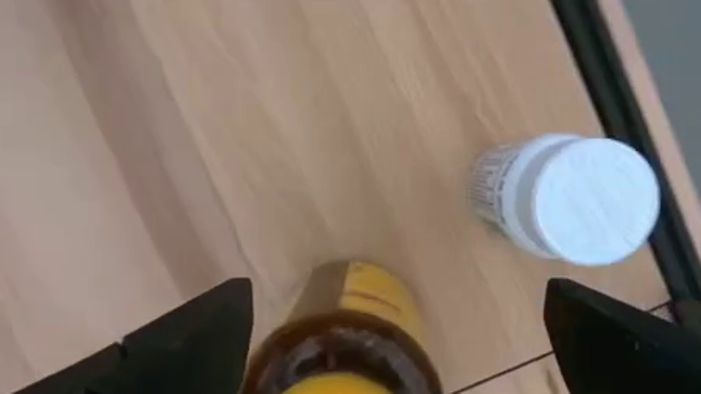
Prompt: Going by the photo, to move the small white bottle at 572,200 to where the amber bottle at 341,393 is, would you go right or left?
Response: left

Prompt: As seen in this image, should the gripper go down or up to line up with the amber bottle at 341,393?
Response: down

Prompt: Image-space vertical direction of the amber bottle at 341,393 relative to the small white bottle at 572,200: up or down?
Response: down

